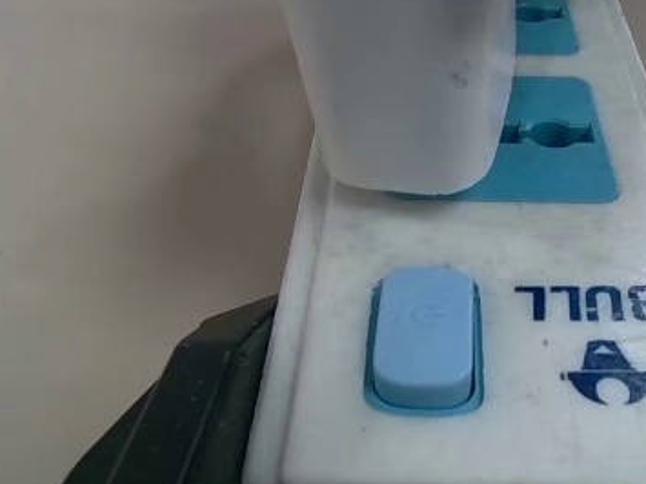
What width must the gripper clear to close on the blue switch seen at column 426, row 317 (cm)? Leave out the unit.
1.2

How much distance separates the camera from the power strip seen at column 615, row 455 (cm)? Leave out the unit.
7.4

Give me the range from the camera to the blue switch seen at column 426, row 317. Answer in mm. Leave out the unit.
82

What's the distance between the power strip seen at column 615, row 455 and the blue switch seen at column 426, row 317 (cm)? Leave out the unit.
2.5

